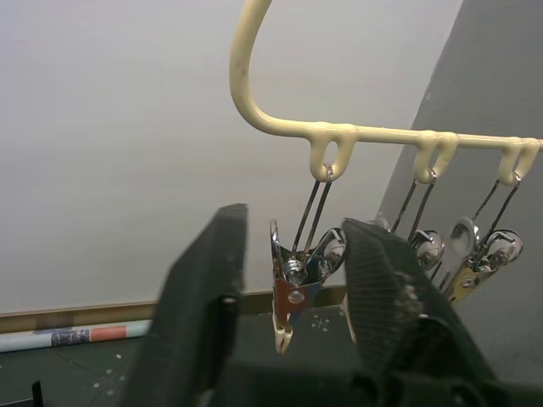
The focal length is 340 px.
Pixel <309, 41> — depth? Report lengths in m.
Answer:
0.635 metres.
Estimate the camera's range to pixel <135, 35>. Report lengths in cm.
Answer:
Estimated at 55.5 centimetres.
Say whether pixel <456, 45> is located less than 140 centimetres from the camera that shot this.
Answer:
Yep.
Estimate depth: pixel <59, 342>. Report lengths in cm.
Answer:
It's 76.7 centimetres away.
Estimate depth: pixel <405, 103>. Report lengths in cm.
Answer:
The camera is 77.8 centimetres from pixel <405, 103>.
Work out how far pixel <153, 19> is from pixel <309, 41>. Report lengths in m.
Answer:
It comes to 0.282 metres.
